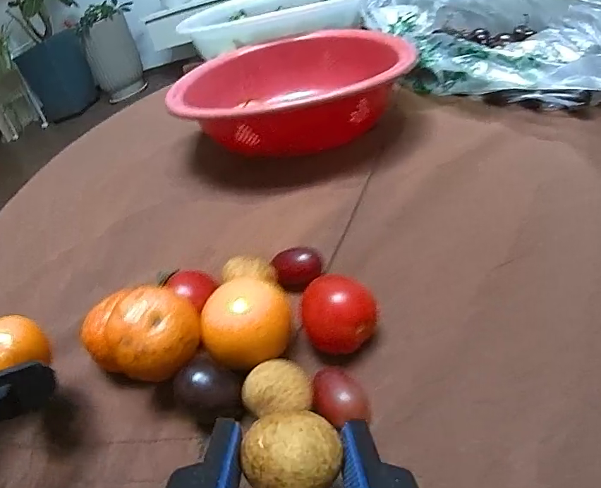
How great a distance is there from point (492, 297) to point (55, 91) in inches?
105.79

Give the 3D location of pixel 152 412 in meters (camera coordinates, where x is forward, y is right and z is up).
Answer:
(0.172, -0.066, -0.073)

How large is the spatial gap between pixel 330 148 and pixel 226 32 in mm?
190

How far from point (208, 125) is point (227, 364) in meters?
0.19

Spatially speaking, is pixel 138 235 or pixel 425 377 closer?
pixel 425 377

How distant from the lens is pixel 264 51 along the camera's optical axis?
1.280 feet

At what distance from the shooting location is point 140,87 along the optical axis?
2.25m

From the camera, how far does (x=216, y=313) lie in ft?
0.55

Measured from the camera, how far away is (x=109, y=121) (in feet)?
1.66

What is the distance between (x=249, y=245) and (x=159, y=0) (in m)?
2.23

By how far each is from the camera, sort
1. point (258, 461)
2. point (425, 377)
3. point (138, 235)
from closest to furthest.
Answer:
point (258, 461) → point (425, 377) → point (138, 235)

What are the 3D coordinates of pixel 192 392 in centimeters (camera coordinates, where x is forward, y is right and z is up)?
(15.1, -4.1, -5.5)

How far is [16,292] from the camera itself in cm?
27.0

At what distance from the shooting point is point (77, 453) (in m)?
0.16

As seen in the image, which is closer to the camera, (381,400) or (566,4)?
(381,400)

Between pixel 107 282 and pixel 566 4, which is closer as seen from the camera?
pixel 107 282

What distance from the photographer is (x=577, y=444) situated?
0.12 metres

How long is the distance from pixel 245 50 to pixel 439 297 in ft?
1.03

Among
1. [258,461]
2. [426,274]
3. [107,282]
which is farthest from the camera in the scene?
[107,282]

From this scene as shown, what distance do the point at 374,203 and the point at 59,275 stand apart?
21.8 cm

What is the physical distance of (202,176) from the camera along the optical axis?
0.32 m

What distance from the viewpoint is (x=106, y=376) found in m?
0.19

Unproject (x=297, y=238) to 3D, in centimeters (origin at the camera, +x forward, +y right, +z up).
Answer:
(24.3, -0.2, 0.3)
